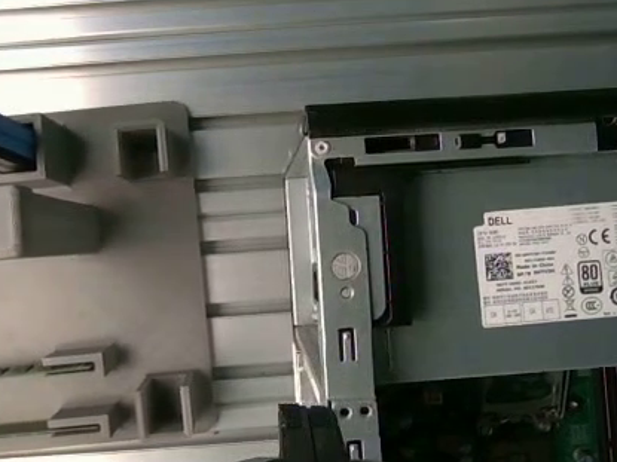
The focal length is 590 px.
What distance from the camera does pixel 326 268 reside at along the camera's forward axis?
0.666ft

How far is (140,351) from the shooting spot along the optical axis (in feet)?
1.185

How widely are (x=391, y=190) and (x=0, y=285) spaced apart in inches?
10.53

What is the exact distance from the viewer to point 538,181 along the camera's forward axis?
0.224m

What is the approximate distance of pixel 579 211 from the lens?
0.741 ft

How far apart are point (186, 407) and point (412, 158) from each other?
199mm

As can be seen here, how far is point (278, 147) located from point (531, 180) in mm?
186

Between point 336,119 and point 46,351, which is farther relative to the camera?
point 46,351

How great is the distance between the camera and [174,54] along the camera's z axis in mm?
370

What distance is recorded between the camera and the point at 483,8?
387mm

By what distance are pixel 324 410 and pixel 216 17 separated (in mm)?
294

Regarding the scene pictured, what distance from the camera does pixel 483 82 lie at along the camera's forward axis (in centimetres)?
38.7

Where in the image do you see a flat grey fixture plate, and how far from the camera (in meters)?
(147, 275), 0.362 meters

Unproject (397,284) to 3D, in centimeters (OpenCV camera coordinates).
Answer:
(3.1, 1.9, 20.9)

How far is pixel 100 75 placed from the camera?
0.366 m

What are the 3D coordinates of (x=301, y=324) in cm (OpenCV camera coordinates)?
(-0.5, 5.7, 36.6)

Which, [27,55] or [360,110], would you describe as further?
[27,55]

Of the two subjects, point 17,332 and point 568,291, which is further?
point 17,332
